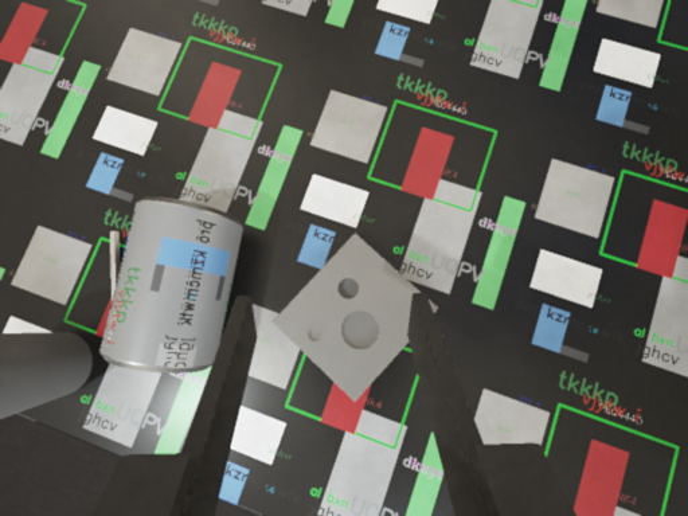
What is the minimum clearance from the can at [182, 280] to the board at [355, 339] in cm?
3.5
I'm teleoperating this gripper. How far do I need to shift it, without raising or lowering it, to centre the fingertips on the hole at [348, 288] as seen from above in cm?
1.9
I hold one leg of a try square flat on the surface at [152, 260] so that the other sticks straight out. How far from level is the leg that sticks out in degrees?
88
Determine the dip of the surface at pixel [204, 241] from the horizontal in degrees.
44
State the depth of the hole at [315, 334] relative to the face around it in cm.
0.3
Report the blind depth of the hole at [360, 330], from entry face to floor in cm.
0.4
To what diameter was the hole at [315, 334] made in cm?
1.0
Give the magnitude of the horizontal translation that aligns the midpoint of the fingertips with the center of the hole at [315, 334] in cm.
2.7
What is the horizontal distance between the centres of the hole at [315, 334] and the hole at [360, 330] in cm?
3.4
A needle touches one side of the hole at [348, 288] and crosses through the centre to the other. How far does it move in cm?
1.6
